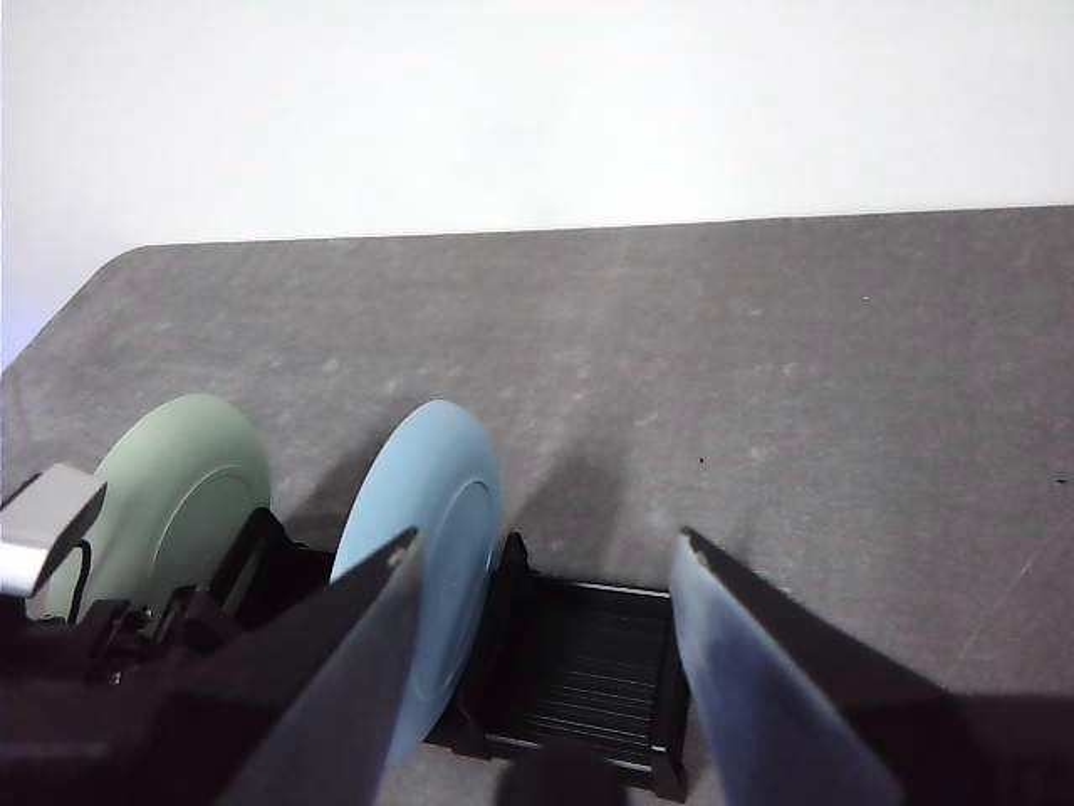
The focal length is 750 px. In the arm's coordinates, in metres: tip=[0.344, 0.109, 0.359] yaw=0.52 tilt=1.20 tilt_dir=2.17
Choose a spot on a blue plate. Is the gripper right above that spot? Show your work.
Blue plate: pixel (433, 474)
Going straight down, the gripper lands: below the picture
Gap right in the picture: about -0.087 m
Gap up in the picture: about 0.162 m
Picture right, in the arm's axes = (cos(yaw), sin(yaw)) = (cos(0.52), sin(0.52)) = (0.868, 0.497)
Picture up, in the arm's axes = (-sin(yaw), cos(yaw)) = (-0.497, 0.868)
Move = gap right * picture right + gap up * picture up = -0.087 * (0.868, 0.497) + 0.162 * (-0.497, 0.868) = (-0.156, 0.097) m
New position = tip + move = (0.344, 0.109) + (-0.156, 0.097) = (0.188, 0.206) m
Length of the move = sqrt((-0.156)^2 + 0.097^2) = 0.184 m
Lined up (within 0.02 m)? 0.184 >= 0.02, so no
